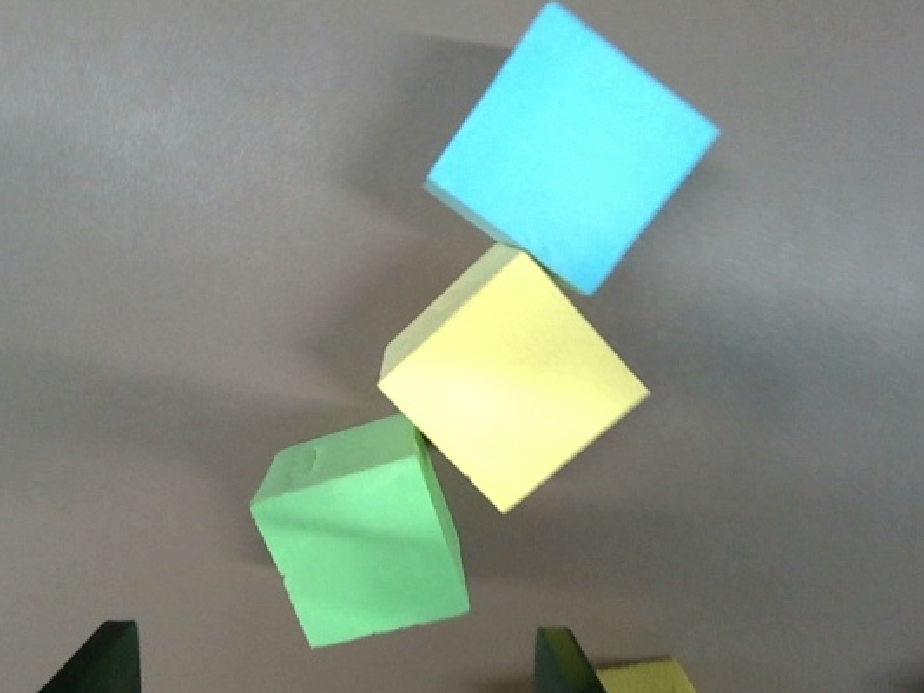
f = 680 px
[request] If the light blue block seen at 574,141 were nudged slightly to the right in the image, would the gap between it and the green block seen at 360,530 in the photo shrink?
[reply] no
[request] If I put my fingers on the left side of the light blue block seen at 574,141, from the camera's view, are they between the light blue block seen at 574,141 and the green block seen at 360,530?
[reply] yes
